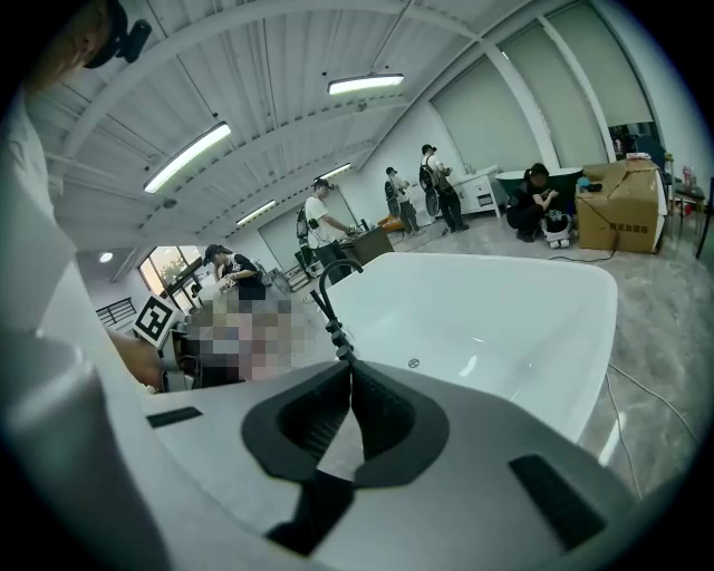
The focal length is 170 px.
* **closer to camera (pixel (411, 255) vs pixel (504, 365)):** Pixel (504, 365)
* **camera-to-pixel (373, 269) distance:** 1.4 metres
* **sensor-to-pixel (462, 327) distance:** 0.8 metres
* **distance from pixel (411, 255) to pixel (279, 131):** 2.9 metres
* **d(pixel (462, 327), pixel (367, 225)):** 1.9 metres
